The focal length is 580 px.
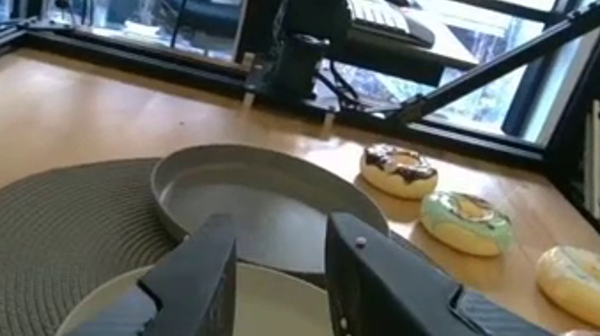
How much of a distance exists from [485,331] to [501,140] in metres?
0.872

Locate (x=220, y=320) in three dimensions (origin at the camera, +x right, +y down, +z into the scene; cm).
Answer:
(-1.1, 2.0, 7.7)

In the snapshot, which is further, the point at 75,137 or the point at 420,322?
the point at 75,137

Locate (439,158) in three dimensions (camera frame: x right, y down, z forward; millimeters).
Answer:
(187, -15, 809)

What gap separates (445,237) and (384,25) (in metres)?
0.627

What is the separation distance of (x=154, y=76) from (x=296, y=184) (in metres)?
0.325

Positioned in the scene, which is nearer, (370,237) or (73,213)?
(370,237)

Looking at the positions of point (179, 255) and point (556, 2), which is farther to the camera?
point (556, 2)

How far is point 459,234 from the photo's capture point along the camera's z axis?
541mm

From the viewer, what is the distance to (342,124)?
0.805 metres

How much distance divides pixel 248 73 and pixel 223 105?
3.40 inches

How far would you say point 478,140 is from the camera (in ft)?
2.871

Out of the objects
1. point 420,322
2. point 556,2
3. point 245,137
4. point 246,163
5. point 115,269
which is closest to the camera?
point 420,322

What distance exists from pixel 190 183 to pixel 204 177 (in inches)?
0.88

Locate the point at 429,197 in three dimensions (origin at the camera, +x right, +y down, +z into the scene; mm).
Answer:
(123, 27, 578)

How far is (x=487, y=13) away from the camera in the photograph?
3547 millimetres

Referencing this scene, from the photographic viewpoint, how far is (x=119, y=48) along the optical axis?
0.807 meters

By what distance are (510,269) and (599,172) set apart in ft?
1.061

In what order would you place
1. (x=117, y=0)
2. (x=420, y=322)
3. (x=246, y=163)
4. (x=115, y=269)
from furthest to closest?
(x=117, y=0) → (x=246, y=163) → (x=115, y=269) → (x=420, y=322)

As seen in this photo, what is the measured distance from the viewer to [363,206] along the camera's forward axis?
537 mm

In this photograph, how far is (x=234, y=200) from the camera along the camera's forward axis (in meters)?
0.508

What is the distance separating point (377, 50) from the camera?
1046mm

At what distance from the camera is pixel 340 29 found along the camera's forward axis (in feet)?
2.369
